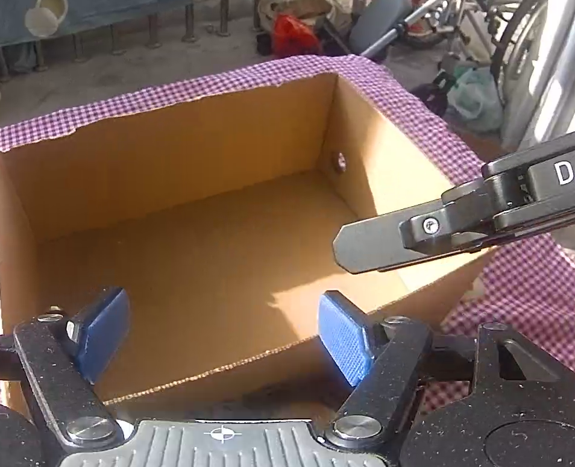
measured depth of the surface at (351, 31): 1042 millimeters.
the surface at (266, 323) to the surface at (454, 350) straight line: 237 millimeters.
the surface at (476, 134) vs the surface at (50, 255) nearer: The surface at (50, 255).
the surface at (129, 435) z-depth: 61 millimeters.
the surface at (266, 323) to the surface at (454, 350) depth separation: 228 millimeters.
range the surface at (244, 339) to the surface at (50, 255): 170 millimeters.
